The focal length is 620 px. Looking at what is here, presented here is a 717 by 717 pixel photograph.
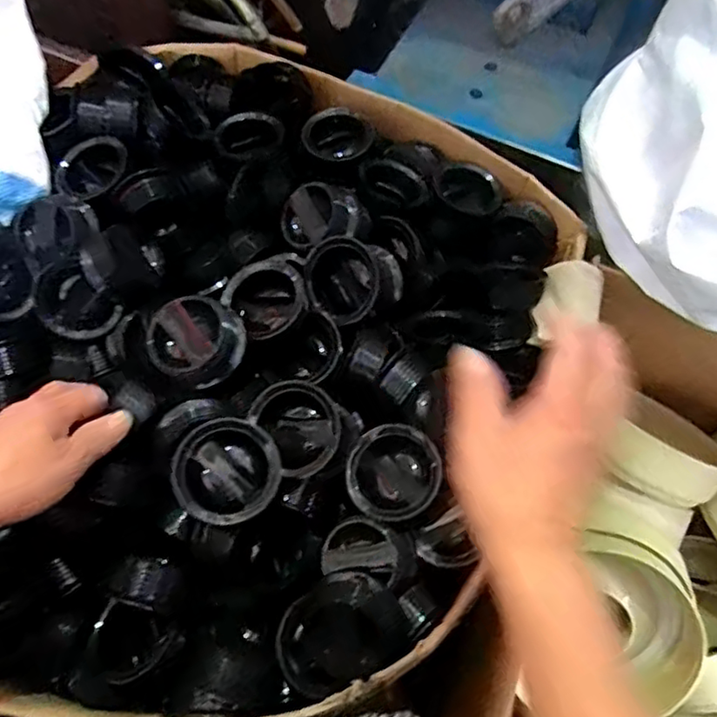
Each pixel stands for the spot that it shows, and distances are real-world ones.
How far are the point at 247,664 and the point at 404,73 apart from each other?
628mm

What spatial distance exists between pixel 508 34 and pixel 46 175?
0.480 m

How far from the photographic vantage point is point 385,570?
43.6cm

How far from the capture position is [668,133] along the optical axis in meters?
0.449

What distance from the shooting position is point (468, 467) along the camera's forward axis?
12.54 inches

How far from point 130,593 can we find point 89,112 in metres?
0.427

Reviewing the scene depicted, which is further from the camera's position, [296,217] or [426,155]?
[426,155]

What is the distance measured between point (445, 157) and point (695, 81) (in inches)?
9.15

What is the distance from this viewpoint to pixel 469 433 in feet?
1.075

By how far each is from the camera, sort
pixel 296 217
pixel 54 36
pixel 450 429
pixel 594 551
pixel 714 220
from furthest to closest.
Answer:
pixel 54 36 > pixel 296 217 > pixel 594 551 > pixel 714 220 > pixel 450 429

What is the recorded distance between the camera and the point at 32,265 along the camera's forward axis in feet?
1.710

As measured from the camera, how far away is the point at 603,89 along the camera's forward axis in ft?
1.814

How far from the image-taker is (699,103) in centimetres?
41.7

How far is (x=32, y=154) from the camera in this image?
1.827ft

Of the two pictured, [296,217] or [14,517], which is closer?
[14,517]

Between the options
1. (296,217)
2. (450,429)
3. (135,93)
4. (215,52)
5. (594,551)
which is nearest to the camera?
(450,429)

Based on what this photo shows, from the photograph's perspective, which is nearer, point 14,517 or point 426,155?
point 14,517

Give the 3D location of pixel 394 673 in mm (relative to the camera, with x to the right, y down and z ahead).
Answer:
(24, 206, 406)

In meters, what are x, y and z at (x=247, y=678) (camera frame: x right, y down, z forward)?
(-0.076, 0.220, 0.429)

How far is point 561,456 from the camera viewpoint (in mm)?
303

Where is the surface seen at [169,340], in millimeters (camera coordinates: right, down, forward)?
(-133, -13, 437)

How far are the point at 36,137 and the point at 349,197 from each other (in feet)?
0.938

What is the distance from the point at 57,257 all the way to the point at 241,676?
0.365 meters
